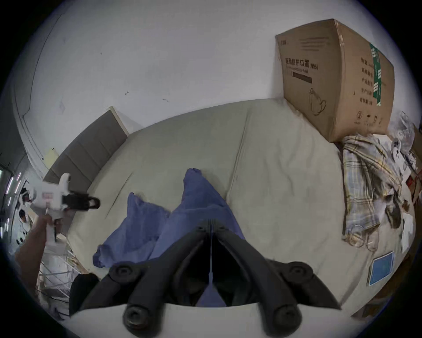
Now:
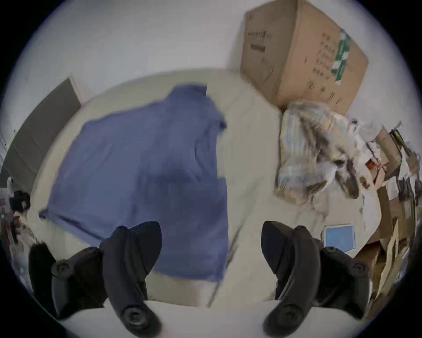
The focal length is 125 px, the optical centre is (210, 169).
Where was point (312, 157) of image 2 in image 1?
[369, 199]
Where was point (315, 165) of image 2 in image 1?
[372, 208]
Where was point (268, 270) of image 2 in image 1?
out of view
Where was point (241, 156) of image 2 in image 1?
[316, 210]
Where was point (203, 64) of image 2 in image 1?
[248, 96]
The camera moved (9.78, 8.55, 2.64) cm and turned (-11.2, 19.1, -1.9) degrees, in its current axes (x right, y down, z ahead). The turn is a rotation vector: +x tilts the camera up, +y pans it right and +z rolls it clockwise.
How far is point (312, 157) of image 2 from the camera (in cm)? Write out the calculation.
Same point in image 1: (369, 199)
Lens distortion: too large to triangulate
Depth by eye ≈ 26.3 cm
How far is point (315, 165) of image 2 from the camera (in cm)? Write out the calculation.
Same point in image 1: (372, 208)
Lens distortion: too large to triangulate
Depth by eye ≈ 24.1 cm
